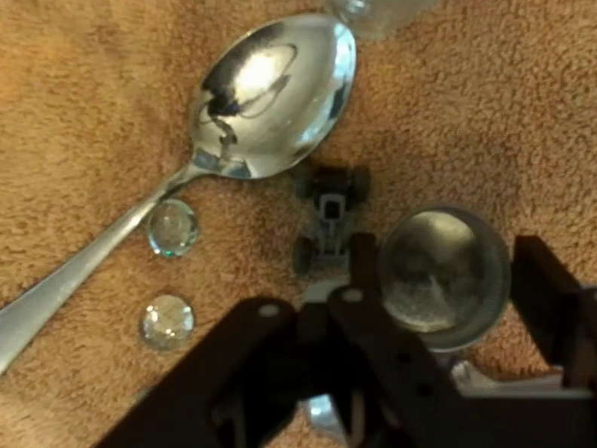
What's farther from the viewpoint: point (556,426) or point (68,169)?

point (68,169)

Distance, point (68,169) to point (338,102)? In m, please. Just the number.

0.094

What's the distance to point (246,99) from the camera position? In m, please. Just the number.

0.168

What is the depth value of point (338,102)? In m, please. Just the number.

0.172

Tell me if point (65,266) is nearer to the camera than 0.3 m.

Yes

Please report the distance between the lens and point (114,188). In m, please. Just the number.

0.192

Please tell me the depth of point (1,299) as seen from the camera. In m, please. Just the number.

0.194

